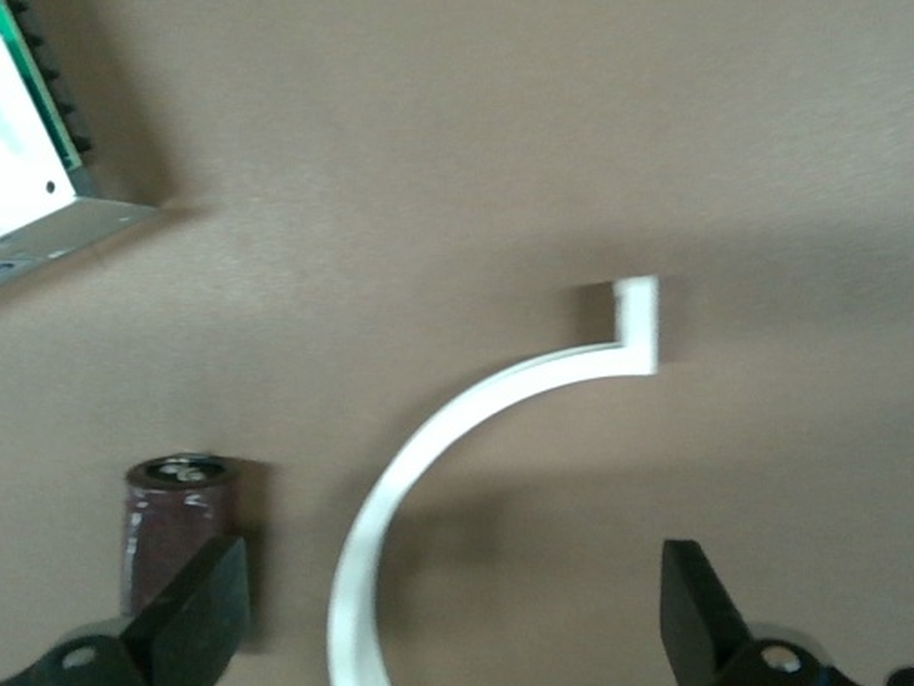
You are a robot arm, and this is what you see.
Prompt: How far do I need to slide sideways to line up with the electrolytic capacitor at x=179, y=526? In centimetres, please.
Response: Left by 7.6 centimetres.

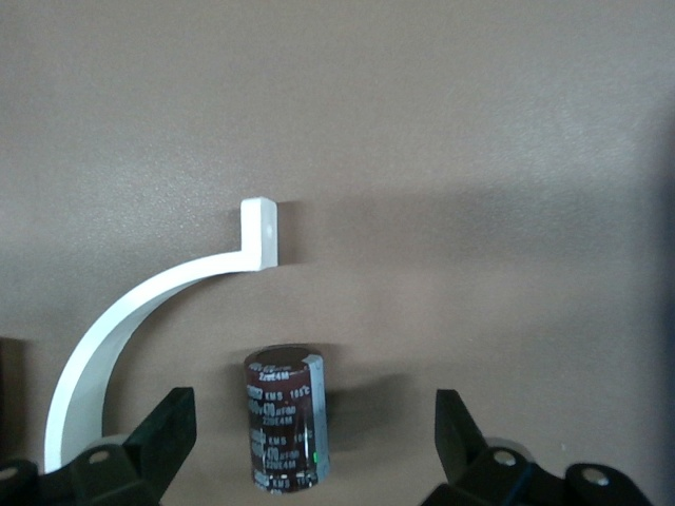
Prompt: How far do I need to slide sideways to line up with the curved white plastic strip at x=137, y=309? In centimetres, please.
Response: Left by 6.1 centimetres.

